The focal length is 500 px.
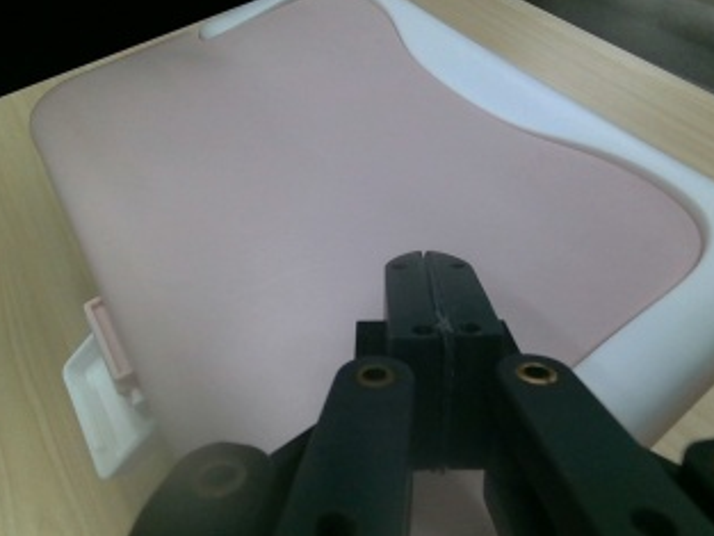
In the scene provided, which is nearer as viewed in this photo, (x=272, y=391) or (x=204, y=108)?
(x=272, y=391)

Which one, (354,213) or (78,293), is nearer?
(354,213)

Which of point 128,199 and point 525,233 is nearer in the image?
point 525,233

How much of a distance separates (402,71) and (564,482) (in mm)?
152

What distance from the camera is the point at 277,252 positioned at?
0.380ft

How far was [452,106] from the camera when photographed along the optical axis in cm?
15.7

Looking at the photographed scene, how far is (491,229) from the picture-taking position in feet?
0.365

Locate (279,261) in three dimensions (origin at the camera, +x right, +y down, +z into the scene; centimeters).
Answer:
(-1.7, -0.2, 11.3)

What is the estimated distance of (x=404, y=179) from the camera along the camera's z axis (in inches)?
5.15

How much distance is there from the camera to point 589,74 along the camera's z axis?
410 mm

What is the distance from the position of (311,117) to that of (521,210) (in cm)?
7.8

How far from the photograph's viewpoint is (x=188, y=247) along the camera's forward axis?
0.119 m

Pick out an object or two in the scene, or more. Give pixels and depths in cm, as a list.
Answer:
- pink lid [334, 199]: 12.8 cm

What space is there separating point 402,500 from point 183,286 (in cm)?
7.7

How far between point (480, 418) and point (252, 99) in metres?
0.133

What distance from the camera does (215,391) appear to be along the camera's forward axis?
9.6cm

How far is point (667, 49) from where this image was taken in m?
1.582

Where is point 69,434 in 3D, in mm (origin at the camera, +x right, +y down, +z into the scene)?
(-150, 87, 265)
